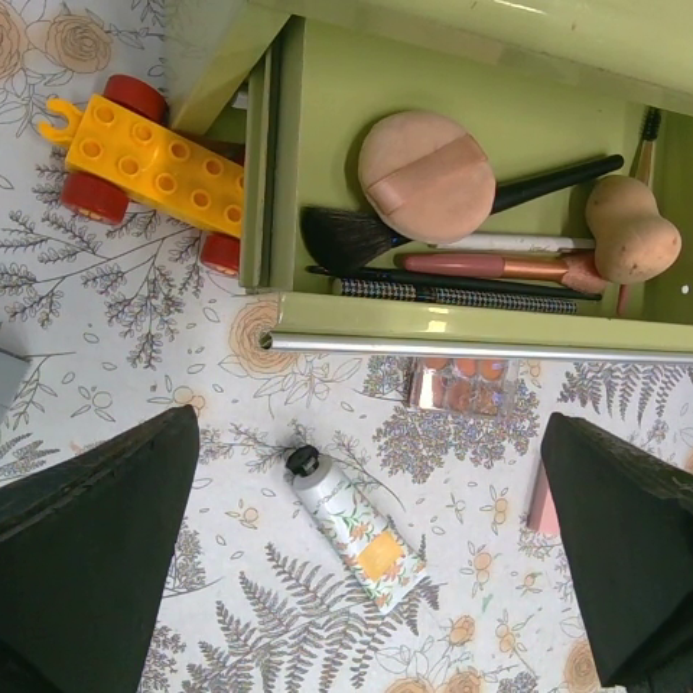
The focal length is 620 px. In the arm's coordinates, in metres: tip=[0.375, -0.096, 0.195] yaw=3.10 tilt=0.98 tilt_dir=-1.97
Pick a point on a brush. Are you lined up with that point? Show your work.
Brush: pixel (348, 237)
Going straight down, the gripper lands at: (206, 396)
Offset right in the image: about 0.035 m
Offset up in the image: about 0.066 m
Image right, in the arm's axes = (cos(yaw), sin(yaw)) = (cos(3.10), sin(3.10)) = (-0.999, 0.042)
Image up, in the arm's axes = (-sin(yaw), cos(yaw)) = (-0.042, -0.999)
Move = offset right * image right + offset up * image up = 0.035 * (-0.999, 0.042) + 0.066 * (-0.042, -0.999) = (-0.038, -0.064) m
Goal = tip + move = (0.375, -0.096) + (-0.038, -0.064) = (0.337, -0.160) m
Length of the move = sqrt((-0.038)^2 + (-0.064)^2) = 0.074 m
Lined up (within 0.02 m)? 0.074 >= 0.02, so no
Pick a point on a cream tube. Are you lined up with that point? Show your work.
Cream tube: pixel (383, 562)
Going straight down, the gripper lands at: (206, 396)
Offset right in the image: about 0.097 m
Offset up in the image: about -0.095 m
Image right, in the arm's axes = (cos(yaw), sin(yaw)) = (cos(3.10), sin(3.10)) = (-0.999, 0.042)
Image up, in the arm's axes = (-sin(yaw), cos(yaw)) = (-0.042, -0.999)
Move = offset right * image right + offset up * image up = 0.097 * (-0.999, 0.042) + (-0.095) * (-0.042, -0.999) = (-0.093, 0.099) m
Goal = tip + move = (0.375, -0.096) + (-0.093, 0.099) = (0.282, 0.003) m
Length of the move = sqrt((-0.093)^2 + 0.099^2) = 0.136 m
Lined up (within 0.02 m)? 0.136 >= 0.02, so no
